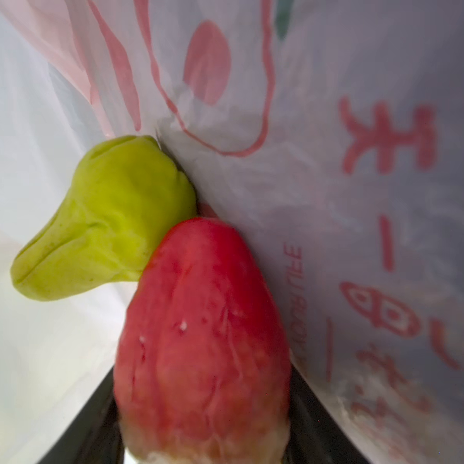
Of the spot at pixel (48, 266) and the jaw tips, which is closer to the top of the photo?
The spot at pixel (48, 266).

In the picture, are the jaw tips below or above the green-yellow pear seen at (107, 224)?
Below.

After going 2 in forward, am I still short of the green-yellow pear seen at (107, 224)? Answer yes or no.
No.

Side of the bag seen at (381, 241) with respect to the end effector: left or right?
Right.

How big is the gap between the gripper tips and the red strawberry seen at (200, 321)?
3.7 cm.

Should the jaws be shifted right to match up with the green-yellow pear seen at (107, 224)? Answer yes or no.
No.

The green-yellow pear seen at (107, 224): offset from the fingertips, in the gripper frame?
Left: 3.3 cm, up: 4.3 cm, forward: 2.8 cm.

